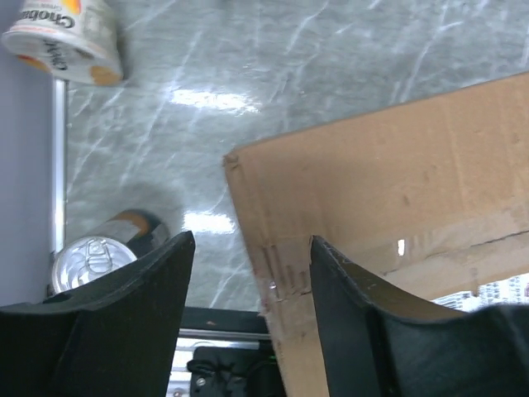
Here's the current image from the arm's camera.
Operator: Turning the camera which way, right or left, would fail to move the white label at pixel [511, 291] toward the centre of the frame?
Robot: left
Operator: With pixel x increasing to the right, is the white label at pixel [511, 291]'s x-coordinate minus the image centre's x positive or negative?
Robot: positive
